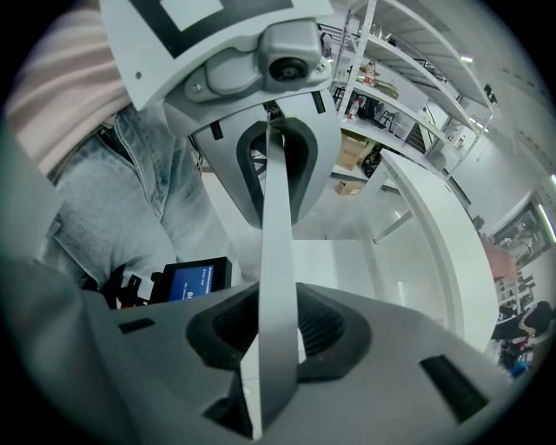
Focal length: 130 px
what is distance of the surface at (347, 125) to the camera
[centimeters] 95.7
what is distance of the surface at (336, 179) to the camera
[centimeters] 153.8
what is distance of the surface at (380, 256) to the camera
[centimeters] 101.4
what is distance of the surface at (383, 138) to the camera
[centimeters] 100.2
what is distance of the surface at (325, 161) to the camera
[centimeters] 8.8
